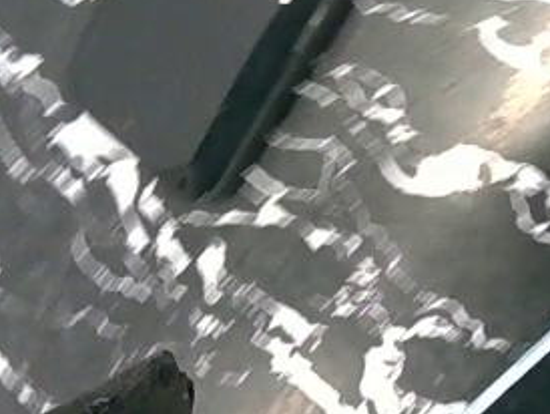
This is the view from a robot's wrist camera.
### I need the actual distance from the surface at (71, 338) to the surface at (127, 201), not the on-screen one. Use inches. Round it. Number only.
3

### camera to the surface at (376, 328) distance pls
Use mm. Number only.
285

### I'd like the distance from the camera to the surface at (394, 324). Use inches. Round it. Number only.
11

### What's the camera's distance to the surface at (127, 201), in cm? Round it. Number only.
33

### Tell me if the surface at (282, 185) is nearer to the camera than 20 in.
yes

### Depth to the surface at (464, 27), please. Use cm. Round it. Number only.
25

